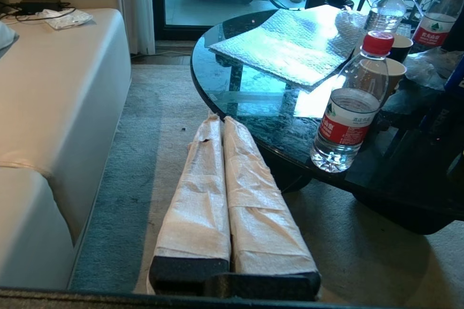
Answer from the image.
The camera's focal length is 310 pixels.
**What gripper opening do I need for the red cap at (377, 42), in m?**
0.033 m

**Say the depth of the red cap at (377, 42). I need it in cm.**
36.8 cm

